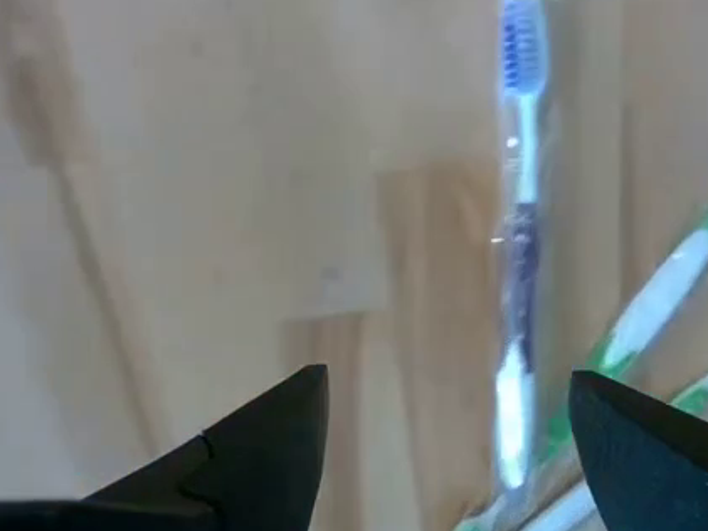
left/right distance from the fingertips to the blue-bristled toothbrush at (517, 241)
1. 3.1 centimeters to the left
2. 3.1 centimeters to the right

2. 3.1 centimeters to the right

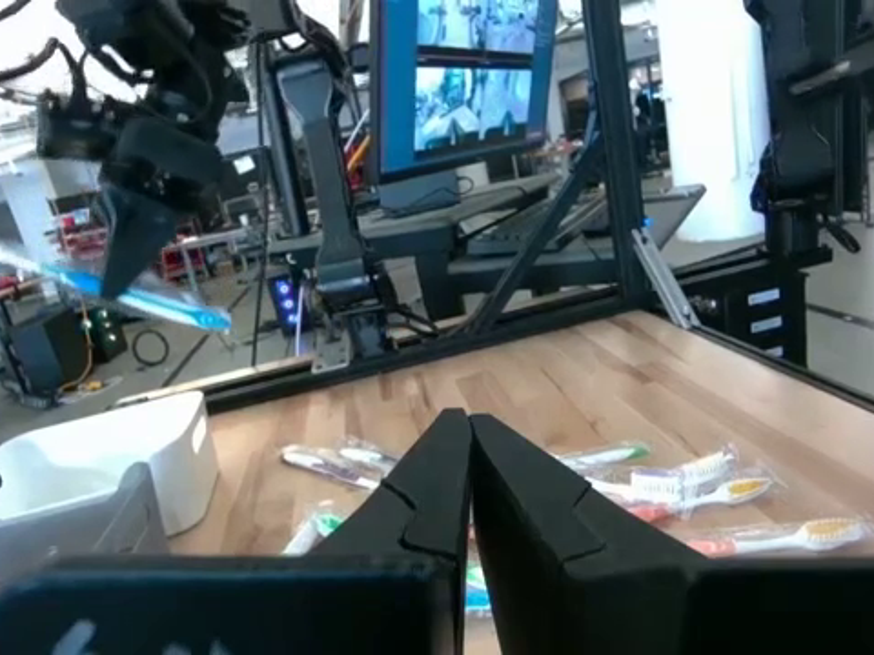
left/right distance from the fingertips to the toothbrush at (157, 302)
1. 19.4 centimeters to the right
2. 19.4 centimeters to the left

2. 19.4 centimeters to the left

